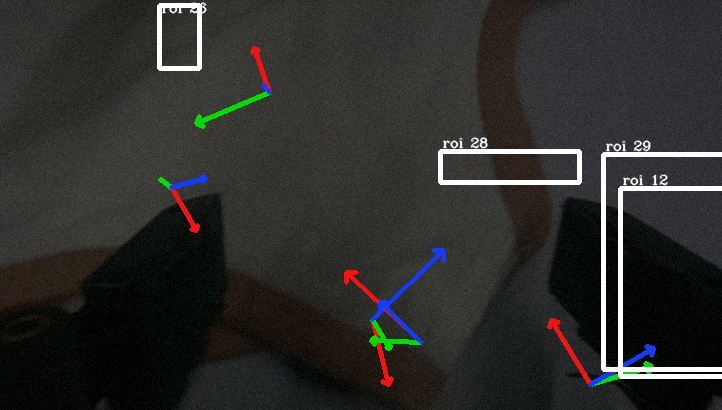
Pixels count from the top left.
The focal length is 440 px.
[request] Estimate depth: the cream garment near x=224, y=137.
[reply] 13.7 cm
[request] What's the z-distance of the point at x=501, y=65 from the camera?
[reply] 14.3 cm
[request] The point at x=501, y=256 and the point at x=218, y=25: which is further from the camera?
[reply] the point at x=218, y=25
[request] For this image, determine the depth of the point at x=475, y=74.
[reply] 14.3 cm
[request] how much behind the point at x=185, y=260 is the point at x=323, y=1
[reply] 9.0 cm
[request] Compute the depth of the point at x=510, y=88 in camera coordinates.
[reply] 13.8 cm
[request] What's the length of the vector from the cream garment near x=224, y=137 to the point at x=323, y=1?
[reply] 6.6 cm
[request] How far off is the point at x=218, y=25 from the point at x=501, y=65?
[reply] 10.1 cm
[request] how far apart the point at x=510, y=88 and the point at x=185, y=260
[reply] 11.0 cm
